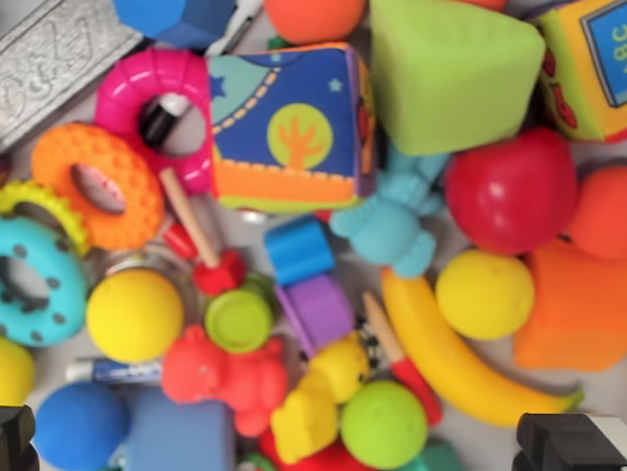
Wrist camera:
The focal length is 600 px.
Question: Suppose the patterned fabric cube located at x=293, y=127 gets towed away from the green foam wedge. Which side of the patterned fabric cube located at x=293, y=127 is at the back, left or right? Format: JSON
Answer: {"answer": "right"}

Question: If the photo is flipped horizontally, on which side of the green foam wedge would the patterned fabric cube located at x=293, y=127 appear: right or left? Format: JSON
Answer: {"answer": "right"}

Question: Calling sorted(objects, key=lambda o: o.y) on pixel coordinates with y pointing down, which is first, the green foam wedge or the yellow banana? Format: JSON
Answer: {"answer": "the green foam wedge"}

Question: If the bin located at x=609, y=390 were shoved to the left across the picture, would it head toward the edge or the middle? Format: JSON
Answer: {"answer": "the middle"}

